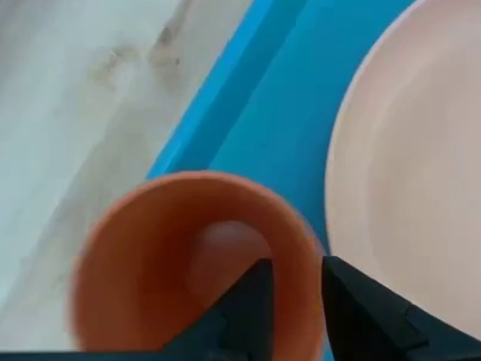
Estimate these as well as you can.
### how far do the fingers have to go forward to get to the orange cup located at (193, 286)
A rough figure will do.
45 mm.

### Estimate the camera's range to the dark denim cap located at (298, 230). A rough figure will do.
I don't see any dark denim cap in this image.

